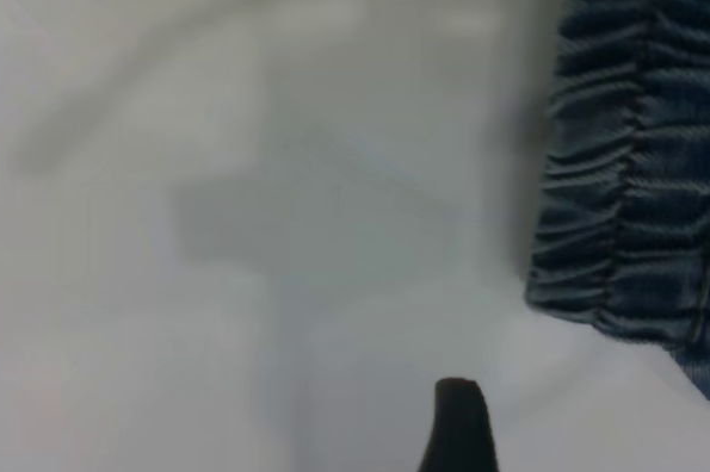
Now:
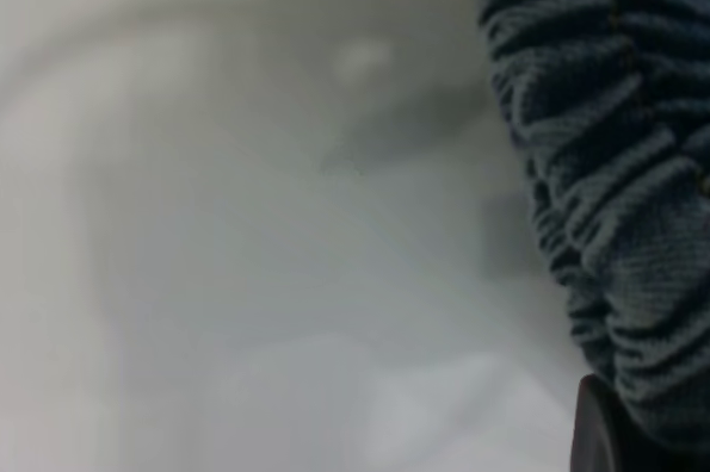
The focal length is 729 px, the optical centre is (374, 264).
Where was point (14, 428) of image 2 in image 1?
[155, 305]
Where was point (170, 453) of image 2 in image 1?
[293, 339]
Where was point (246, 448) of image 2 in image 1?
[364, 340]
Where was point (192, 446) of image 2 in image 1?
[314, 334]
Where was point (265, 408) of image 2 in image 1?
[384, 301]
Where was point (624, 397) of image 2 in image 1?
on the gripper
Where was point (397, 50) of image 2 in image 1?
out of view
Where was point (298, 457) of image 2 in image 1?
[413, 352]
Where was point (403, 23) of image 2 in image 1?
out of view
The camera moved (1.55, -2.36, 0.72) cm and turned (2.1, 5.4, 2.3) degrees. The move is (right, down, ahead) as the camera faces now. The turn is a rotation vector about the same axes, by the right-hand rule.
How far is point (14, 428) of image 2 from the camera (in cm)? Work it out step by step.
Same point in image 1: (155, 305)
Lens distortion: small
Corrected for the turn = (155, 305) rotated by (-2.1, -5.4, -2.3) degrees = (79, 344)
Parallax in y = 344 − 428 = -84 px
Pixels from centre = 344 − 264 = 80 px
Depth = (focal length × move down − pixels from centre × move ahead) ÷ parallax = (729 × (-2.36) − 80 × 0.72) ÷ (-84) = (-1720.44 − 57.6) ÷ (-84) = -1778.04 ÷ (-84) = 21.2 cm
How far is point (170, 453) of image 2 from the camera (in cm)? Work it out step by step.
Same point in image 1: (293, 339)
Lens distortion: small
Corrected for the turn = (293, 339) rotated by (-2.1, -5.4, -2.3) degrees = (226, 372)
Parallax in y = 372 − 453 = -81 px
Pixels from centre = 372 − 264 = 108 px
Depth = (focal length × move down − pixels from centre × move ahead) ÷ parallax = (729 × (-2.36) − 108 × 0.72) ÷ (-81) = (-1720.44 − 77.76) ÷ (-81) = -1798.2 ÷ (-81) = 22.2 cm
